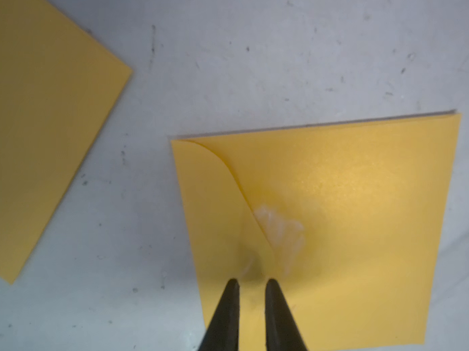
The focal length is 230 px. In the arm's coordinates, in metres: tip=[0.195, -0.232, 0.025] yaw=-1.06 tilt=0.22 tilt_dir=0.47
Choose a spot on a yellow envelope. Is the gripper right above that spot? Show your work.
Yellow envelope: at (356, 244)
Where the gripper would land: (255, 275)
Error right in the image ~ 0.045 m
Error up in the image ~ 0.015 m
Image right, in the arm's axes = (cos(yaw), sin(yaw)) = (cos(-1.06), sin(-1.06)) = (0.489, -0.872)
Image up, in the arm's axes = (-sin(yaw), cos(yaw)) = (0.872, 0.489)
Move = error right * image right + error up * image up = 0.045 * (0.489, -0.872) + 0.015 * (0.872, 0.489) = (0.035, -0.032) m
Target = tip + move = (0.195, -0.232) + (0.035, -0.032) = (0.230, -0.264) m
Length of the move = sqrt(0.035**2 + (-0.032)**2) = 0.047 m
Lined up (within 0.02 m)? 0.047 >= 0.02, so no
